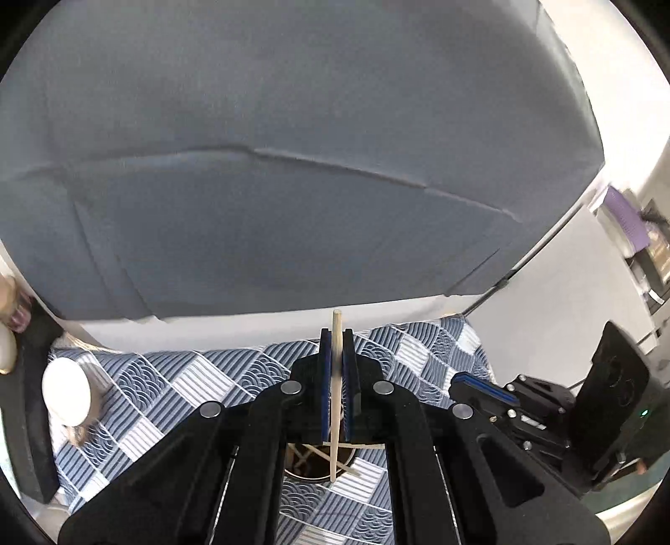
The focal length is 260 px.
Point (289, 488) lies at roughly 29.0 centimeters from the camera.
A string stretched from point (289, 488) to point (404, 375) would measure 31.4 centimeters.
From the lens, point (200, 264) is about 29.3 centimeters away.
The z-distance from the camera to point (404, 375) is 48.8 centimeters.
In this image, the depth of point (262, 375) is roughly 39.3 centimeters.
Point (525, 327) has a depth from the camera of 69.3 centimeters.
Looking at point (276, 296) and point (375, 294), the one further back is point (375, 294).
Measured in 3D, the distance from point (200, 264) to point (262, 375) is 21.1 centimeters.
